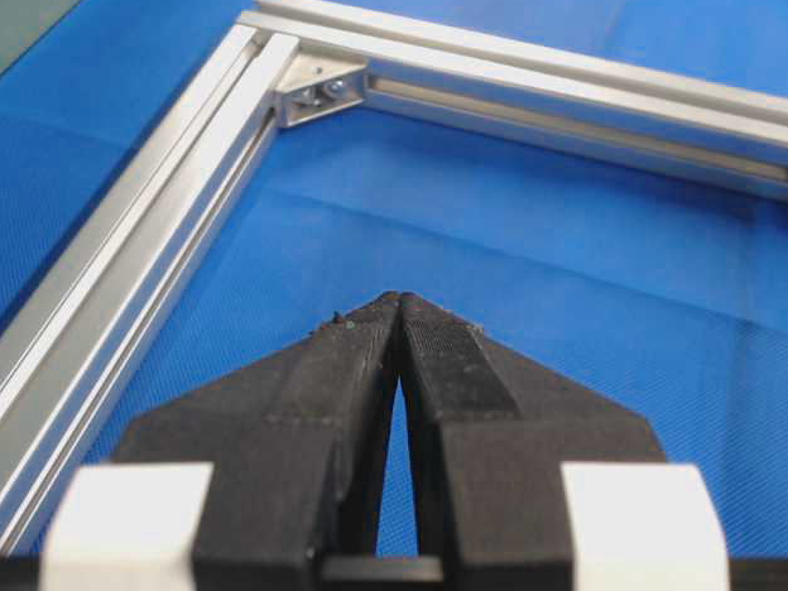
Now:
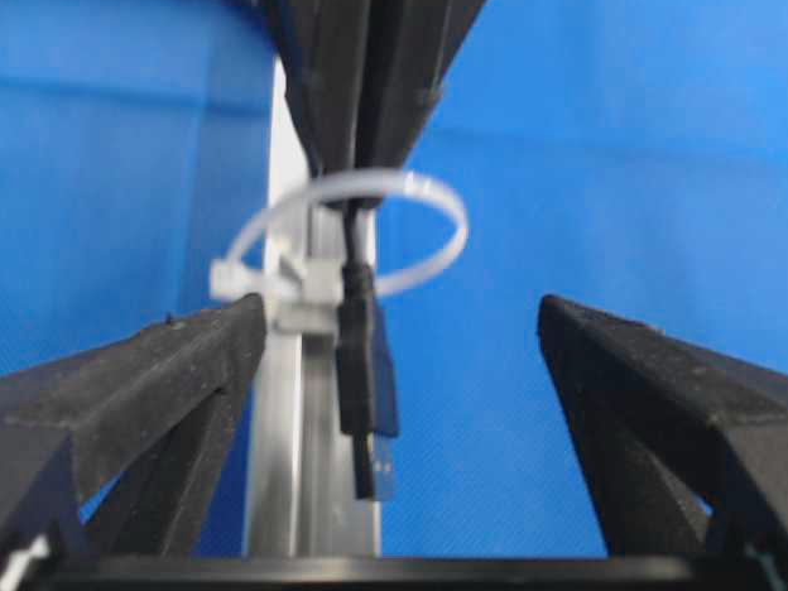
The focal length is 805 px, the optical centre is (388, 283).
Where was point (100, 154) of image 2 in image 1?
[715, 376]
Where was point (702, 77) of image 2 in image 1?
out of view
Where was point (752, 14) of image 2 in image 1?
out of view
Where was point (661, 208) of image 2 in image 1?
out of view
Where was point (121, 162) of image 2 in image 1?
[735, 386]
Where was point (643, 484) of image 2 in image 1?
on the gripper
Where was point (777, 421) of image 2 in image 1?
on the gripper
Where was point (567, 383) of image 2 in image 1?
on the gripper
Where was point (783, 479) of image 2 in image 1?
on the gripper
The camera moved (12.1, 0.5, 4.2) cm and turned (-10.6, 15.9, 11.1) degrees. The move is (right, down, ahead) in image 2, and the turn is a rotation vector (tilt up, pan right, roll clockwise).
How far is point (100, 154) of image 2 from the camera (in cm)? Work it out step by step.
Same point in image 1: (715, 376)
Lens distortion: small
Corrected for the turn = (715, 376) rotated by (10.6, -15.9, -11.1) degrees = (473, 186)
Parallax in x = 473 − 100 = 373 px
Pixels from centre = 473 − 388 = 85 px
Depth = (focal length × move right − pixels from centre × move ahead) ÷ parallax = (805 × 12.1 − 85 × 4.2) ÷ 373 = (9740.5 − 357) ÷ 373 = 9383.5 ÷ 373 = 25.2 cm
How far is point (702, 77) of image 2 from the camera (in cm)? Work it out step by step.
Same point in image 1: out of view, so can't triangulate
Depth by eye ≈ 31.5 cm
